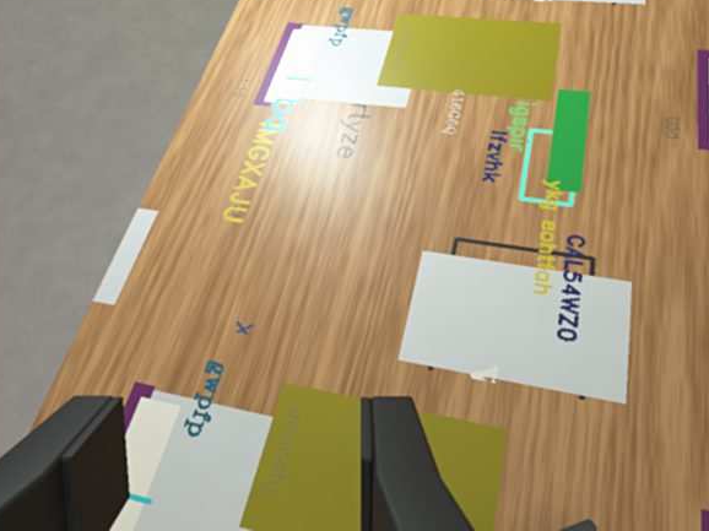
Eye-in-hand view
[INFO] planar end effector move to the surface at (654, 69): 22 cm to the right; 9 cm up
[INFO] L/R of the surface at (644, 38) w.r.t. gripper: right
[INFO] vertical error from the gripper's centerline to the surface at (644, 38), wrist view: 11 cm up
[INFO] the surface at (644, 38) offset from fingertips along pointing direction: 35 cm
